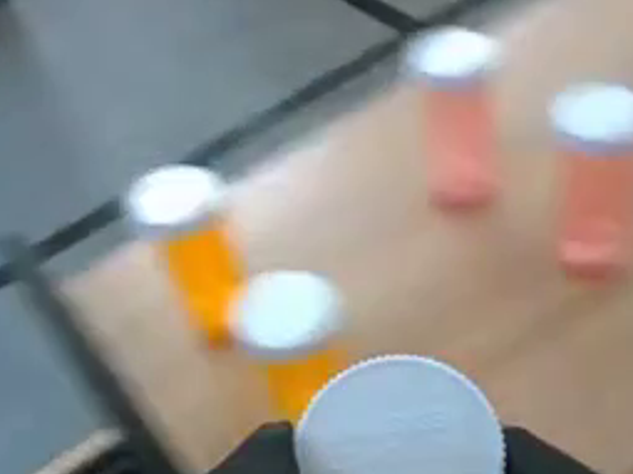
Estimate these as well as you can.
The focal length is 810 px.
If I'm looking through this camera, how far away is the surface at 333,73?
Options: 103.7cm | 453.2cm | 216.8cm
216.8cm
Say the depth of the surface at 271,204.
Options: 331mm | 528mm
331mm
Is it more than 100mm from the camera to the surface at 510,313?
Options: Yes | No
Yes
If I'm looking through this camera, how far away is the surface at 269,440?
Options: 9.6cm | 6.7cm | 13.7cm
9.6cm
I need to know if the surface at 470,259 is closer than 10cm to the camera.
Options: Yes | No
No
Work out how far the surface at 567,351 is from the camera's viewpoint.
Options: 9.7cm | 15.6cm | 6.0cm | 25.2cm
25.2cm
